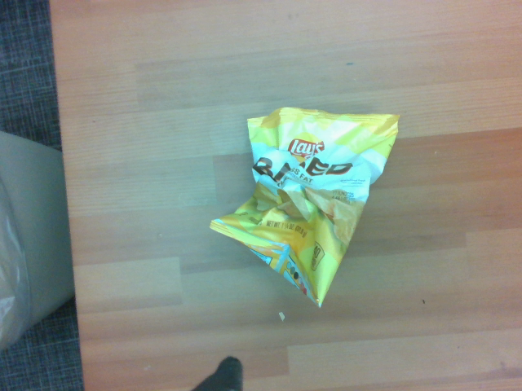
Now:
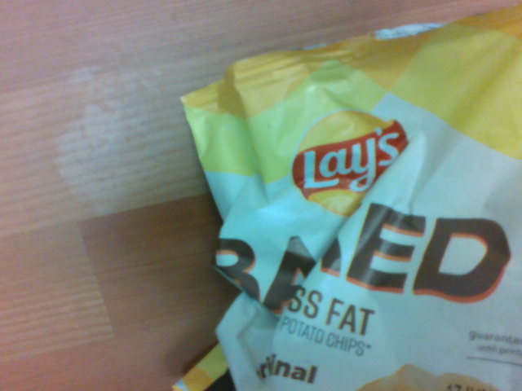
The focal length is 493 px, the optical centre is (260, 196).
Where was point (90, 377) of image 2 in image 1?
[201, 219]
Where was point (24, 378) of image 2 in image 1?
[179, 215]
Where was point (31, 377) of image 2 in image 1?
[181, 215]
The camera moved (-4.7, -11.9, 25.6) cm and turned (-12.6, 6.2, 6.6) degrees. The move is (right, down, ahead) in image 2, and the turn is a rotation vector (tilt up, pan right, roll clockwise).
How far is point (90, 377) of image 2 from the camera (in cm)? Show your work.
Match in image 1: (201, 219)
Lens distortion: small
Corrected for the turn = (201, 219) rotated by (12.6, -6.2, -6.6) degrees = (142, 119)
Shift in y = 119 - 377 = -258 px
Pixels from centre = 119 - 196 = -77 px
Depth = (focal length * move down - pixels from centre * move ahead) / shift = (493 * (-11.9) - (-77) * 25.6) / (-258) = (-5866.7 - (-1971.2)) / (-258) = -3895.5 / (-258) = 15.1 cm
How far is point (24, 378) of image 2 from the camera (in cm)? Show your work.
Match in image 1: (179, 215)
Lens distortion: small
Corrected for the turn = (179, 215) rotated by (12.6, -6.2, -6.6) degrees = (118, 118)
Shift in y = 118 - 378 = -260 px
Pixels from centre = 118 - 196 = -78 px
Depth = (focal length * move down - pixels from centre * move ahead) / shift = (493 * (-11.9) - (-78) * 25.6) / (-260) = (-5866.7 - (-1996.8)) / (-260) = -3869.9 / (-260) = 14.9 cm
